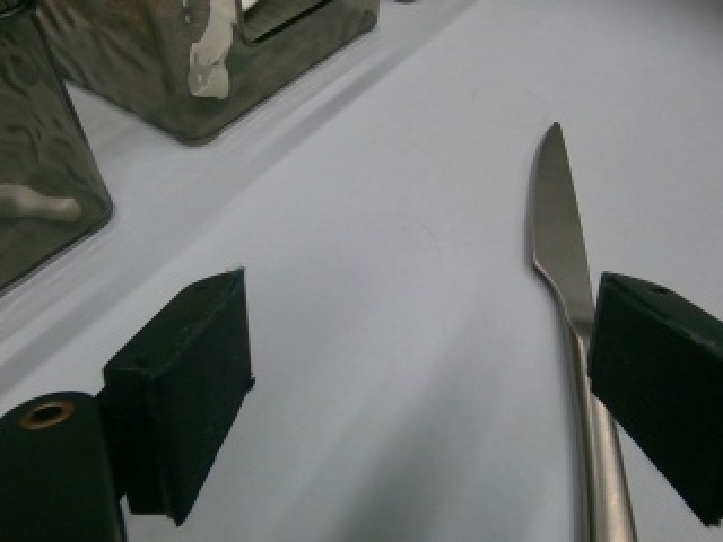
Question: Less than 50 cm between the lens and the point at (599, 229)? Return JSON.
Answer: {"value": true}

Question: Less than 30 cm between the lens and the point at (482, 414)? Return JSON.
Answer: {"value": true}

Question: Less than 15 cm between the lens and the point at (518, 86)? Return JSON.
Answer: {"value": false}

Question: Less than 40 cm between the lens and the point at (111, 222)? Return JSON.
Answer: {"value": true}

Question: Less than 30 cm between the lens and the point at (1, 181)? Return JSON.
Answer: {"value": true}

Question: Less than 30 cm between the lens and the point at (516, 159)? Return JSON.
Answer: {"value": true}

